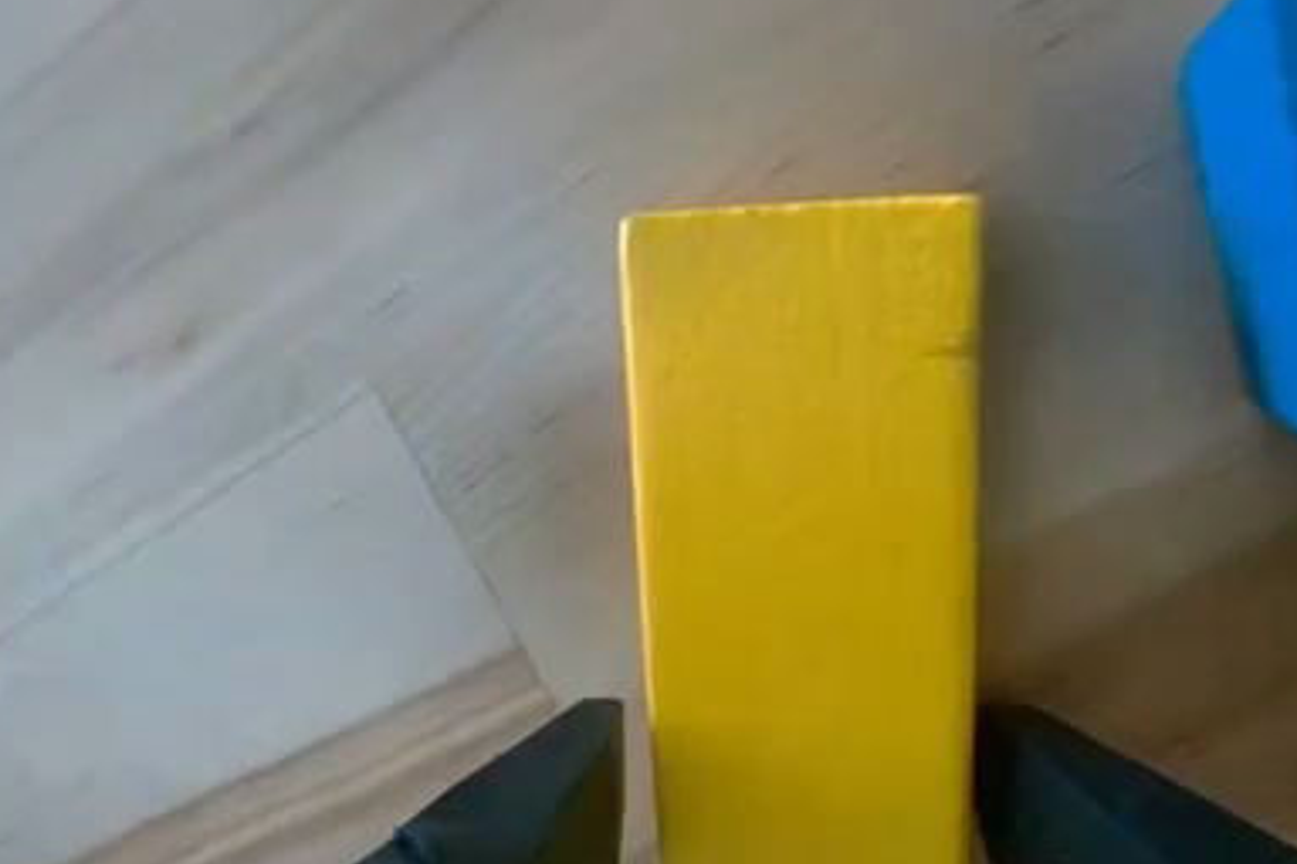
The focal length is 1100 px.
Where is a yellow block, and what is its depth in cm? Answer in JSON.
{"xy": [804, 303], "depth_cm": 8.6}
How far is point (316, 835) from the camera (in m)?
0.129
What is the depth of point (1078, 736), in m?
0.097
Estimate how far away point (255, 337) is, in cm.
11.2
